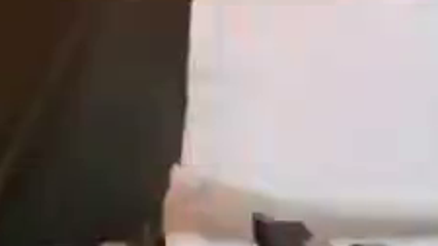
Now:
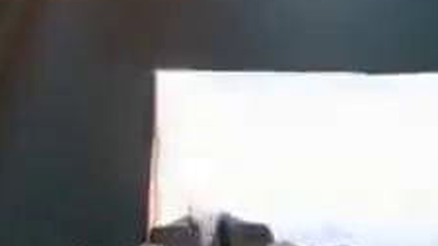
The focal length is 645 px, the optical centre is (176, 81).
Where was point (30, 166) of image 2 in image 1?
[88, 140]
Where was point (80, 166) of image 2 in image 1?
[128, 139]
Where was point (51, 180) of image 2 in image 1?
[105, 149]
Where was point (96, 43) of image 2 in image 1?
[145, 52]
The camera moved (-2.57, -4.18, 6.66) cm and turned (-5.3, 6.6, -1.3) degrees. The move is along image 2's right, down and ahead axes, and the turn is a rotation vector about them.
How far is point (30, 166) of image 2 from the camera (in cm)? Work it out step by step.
Same point in image 1: (88, 140)
Lens distortion: small
Corrected for the turn = (88, 140) rotated by (5.3, -6.6, 1.3) degrees = (11, 78)
Disparity in y = 78 − 166 = -88 px
Pixels from centre = 78 − 81 = -3 px
Depth = (focal length × move down − pixels from centre × move ahead) / disparity = (645 × (-4.18) − (-3) × 6.66) / (-88) = (-2696.1 − (-19.98)) / (-88) = -2676.12 / (-88) = 30.4 cm
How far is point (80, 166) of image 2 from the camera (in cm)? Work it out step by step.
Same point in image 1: (128, 139)
Lens distortion: small
Corrected for the turn = (128, 139) rotated by (5.3, -6.6, 1.3) degrees = (52, 78)
Disparity in y = 78 − 166 = -88 px
Pixels from centre = 78 − 81 = -3 px
Depth = (focal length × move down − pixels from centre × move ahead) / disparity = (645 × (-4.18) − (-3) × 6.66) / (-88) = (-2696.1 − (-19.98)) / (-88) = -2676.12 / (-88) = 30.4 cm
